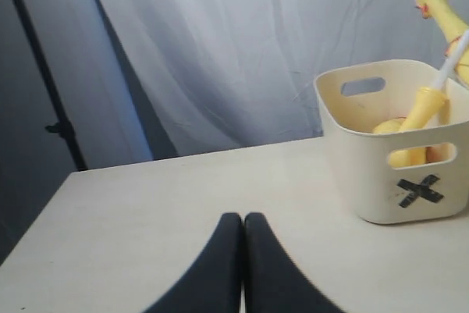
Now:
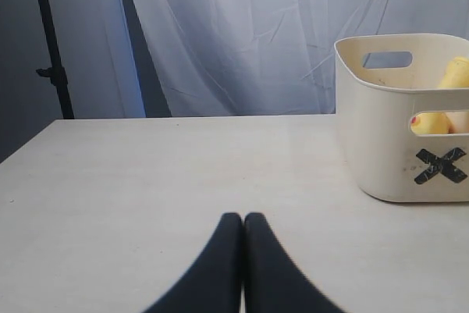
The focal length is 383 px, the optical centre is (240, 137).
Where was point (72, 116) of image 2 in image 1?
[85, 166]
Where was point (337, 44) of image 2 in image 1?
[316, 81]
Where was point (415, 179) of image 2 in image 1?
[400, 204]
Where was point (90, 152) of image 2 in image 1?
[108, 206]
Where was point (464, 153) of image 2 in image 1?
[438, 178]
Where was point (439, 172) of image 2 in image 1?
[419, 196]
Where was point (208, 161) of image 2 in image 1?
[217, 202]
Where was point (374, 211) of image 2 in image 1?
[368, 235]
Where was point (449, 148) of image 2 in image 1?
[424, 176]
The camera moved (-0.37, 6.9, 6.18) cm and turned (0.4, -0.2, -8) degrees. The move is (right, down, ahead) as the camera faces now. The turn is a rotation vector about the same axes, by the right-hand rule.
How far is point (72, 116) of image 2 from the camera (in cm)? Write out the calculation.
In image 1: (85, 166)
Lens distortion: small
Without the rotation = (85, 166) rotated by (-0.4, 0.2, 8) degrees = (84, 147)
Shift in y = 147 - 116 = 31 px
Pixels from centre = 147 - 137 = 10 px
Depth = (focal length · move down - pixels from centre · move ahead) / shift = (383 · 6.9 - 10 · 6.18) / 31 = (2642.7 - 61.8) / 31 = 2580.9 / 31 = 83.3 cm
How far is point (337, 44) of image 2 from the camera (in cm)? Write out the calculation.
In image 1: (316, 81)
Lens distortion: small
Without the rotation = (316, 81) rotated by (-0.4, 0.2, 8) degrees = (324, 95)
Shift in y = 95 - 44 = 51 px
Pixels from centre = 95 - 137 = -42 px
Depth = (focal length · move down - pixels from centre · move ahead) / shift = (383 · 6.9 - (-42) · 6.18) / 51 = (2642.7 - (-259.56)) / 51 = 2902.26 / 51 = 56.9 cm
